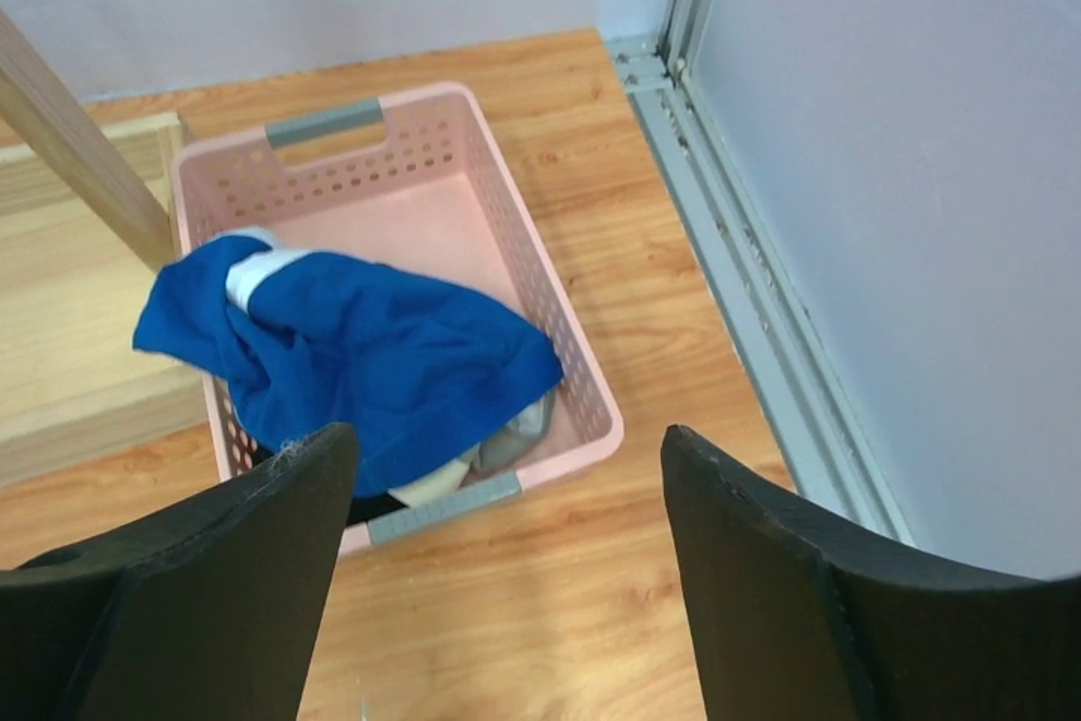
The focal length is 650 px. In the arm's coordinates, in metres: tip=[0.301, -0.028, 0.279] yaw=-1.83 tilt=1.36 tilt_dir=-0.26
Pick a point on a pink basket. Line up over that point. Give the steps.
Pink basket: pixel (410, 203)
Where the gripper would land: (519, 602)
Offset right in the picture ≈ -0.092 m
Offset up in the picture ≈ 0.296 m
Picture right, in the arm's axes = (cos(yaw), sin(yaw)) = (cos(-1.83), sin(-1.83)) = (-0.256, -0.967)
Picture up, in the arm's axes = (-sin(yaw), cos(yaw)) = (0.967, -0.256)
Move = offset right × picture right + offset up × picture up = -0.092 × (-0.256, -0.967) + 0.296 × (0.967, -0.256) = (0.310, 0.013) m
New position = tip + move = (0.301, -0.028) + (0.310, 0.013) = (0.611, -0.015) m
Length of the move = √(0.310² + 0.013²) = 0.310 m
Already lined up (within 0.02 m)? 0.310 ≥ 0.02, so no
